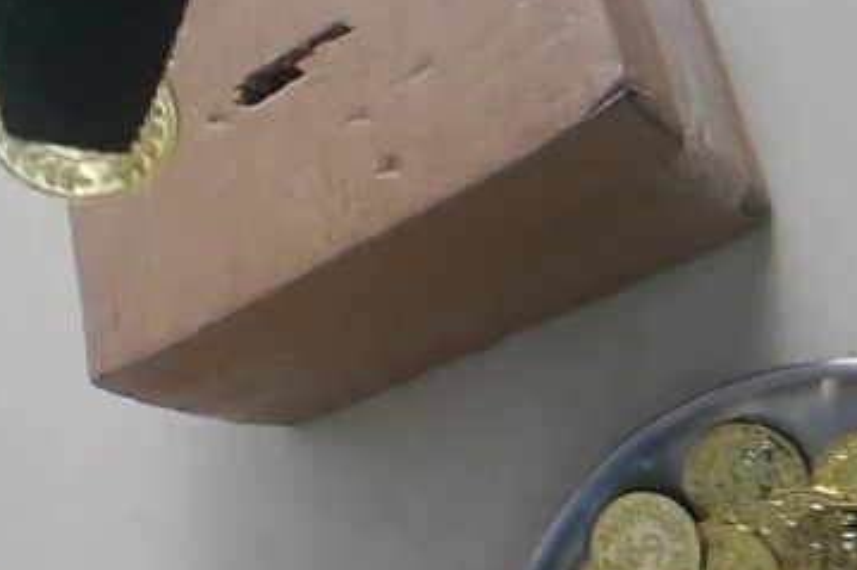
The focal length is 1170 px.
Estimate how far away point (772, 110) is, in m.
0.361
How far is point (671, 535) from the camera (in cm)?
34.4
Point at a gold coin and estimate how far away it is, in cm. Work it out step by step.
Position in the image: (643, 537)
Endpoints: (597, 521), (700, 552)
Apparent span = √((700 − 597)² + (552 − 521)²) = 108 px
Actual span ≈ 3.1 cm
Distance = focal length × actual span ÷ apparent span = 1170 × 3.1 ÷ 108 = 33.6 cm
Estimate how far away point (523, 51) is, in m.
0.294
